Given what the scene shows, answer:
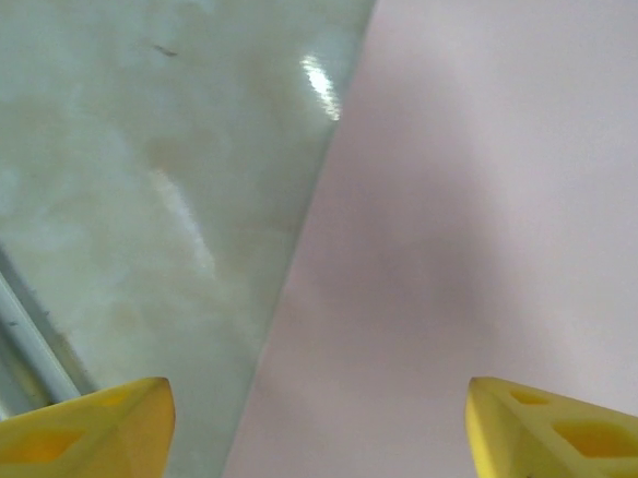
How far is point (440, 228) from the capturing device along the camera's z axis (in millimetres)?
123

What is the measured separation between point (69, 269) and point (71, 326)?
0.063 feet

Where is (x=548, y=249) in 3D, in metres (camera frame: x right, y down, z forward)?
(0.065, 0.003, 0.122)

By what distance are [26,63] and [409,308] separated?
0.433ft

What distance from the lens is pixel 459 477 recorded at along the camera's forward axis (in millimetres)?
137

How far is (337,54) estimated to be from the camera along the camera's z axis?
11.6cm

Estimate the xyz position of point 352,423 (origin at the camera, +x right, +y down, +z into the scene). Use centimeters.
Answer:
(1.1, 5.9, 13.6)

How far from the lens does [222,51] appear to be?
118mm

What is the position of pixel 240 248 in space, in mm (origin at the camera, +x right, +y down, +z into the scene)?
(-23, 3, 128)

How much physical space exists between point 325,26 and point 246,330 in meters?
0.090

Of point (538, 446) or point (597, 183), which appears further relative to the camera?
point (597, 183)

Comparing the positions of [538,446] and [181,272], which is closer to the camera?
[538,446]

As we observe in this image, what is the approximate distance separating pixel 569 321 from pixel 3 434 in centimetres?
13.6

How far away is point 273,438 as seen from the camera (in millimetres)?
139

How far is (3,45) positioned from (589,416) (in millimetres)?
168

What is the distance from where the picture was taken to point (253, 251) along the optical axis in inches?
5.03

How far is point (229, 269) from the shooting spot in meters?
0.129

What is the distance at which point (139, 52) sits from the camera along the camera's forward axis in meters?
0.119

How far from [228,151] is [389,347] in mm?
75

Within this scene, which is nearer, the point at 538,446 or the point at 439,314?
the point at 538,446

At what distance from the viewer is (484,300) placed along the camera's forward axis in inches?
4.95
